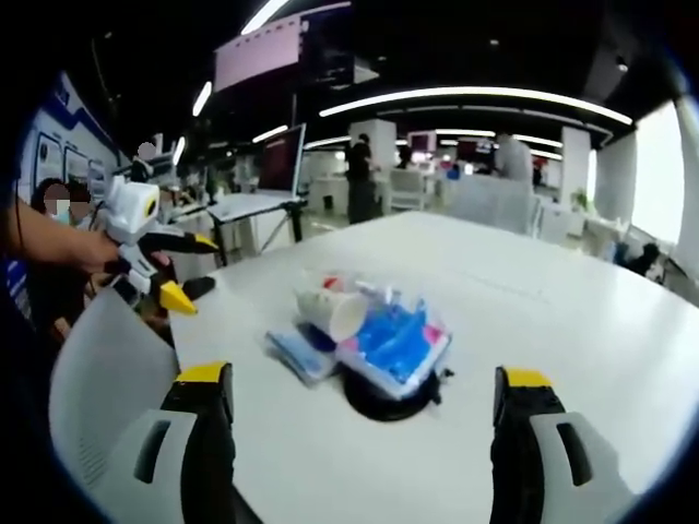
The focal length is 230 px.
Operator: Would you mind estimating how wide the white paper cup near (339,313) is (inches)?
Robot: 2 inches
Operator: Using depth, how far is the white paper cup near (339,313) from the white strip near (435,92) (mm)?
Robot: 4398 millimeters
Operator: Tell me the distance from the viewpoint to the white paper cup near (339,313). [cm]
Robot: 29 centimeters
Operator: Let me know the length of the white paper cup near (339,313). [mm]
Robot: 96 millimeters
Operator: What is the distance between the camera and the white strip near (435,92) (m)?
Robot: 3.07 meters
